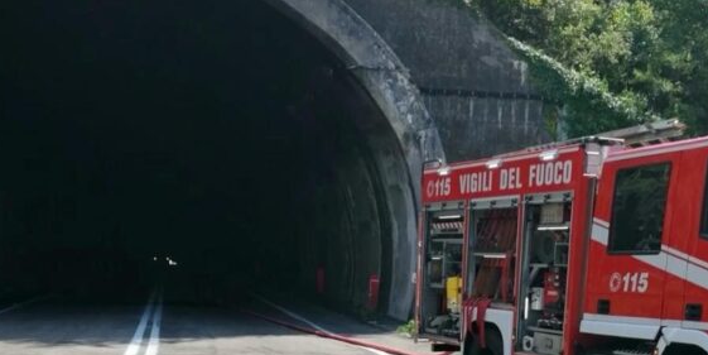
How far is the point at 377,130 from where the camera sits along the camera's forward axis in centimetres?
2421

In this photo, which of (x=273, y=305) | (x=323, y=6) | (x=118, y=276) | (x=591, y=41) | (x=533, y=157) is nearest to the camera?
(x=533, y=157)

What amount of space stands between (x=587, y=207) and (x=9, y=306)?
2484cm

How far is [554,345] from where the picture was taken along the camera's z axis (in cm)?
1061

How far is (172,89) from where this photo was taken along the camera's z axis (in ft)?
107

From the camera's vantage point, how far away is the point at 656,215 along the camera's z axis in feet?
30.8

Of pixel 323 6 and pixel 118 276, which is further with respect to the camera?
pixel 118 276

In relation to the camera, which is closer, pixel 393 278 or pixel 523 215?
pixel 523 215

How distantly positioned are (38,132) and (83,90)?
496 centimetres

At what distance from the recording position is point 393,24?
24.0 m

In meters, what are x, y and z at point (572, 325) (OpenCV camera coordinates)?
(2.17, 1.47, 10.27)

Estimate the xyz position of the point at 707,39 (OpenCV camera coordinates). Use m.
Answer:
(9.27, -3.61, 26.95)

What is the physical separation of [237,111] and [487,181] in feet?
72.1

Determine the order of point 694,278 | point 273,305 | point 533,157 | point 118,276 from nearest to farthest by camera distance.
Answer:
point 694,278 → point 533,157 → point 273,305 → point 118,276

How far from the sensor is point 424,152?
22962mm

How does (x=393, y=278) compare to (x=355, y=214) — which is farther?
(x=355, y=214)

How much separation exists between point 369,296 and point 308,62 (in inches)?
240

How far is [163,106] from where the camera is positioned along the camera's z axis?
1382 inches

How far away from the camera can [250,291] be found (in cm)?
4532

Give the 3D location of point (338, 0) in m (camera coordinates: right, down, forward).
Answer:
(-0.33, -3.86, 22.70)

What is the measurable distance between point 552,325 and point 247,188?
3607cm

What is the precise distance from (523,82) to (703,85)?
566 cm

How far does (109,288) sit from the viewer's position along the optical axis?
47.1 m
